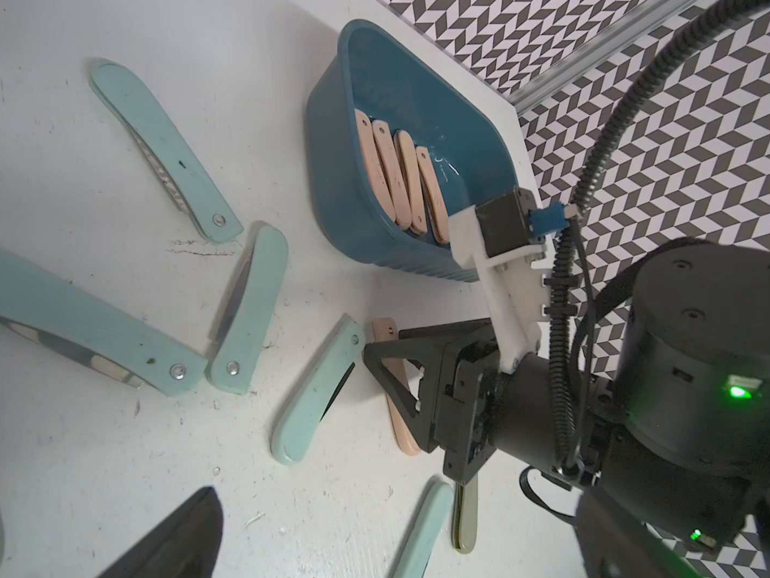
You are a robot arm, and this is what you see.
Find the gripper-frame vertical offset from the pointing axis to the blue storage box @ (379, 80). Up 0.10 meters.
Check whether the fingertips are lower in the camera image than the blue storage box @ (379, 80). Yes.
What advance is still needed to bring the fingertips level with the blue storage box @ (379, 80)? 0.29 meters.
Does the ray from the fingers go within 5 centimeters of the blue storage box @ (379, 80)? No.
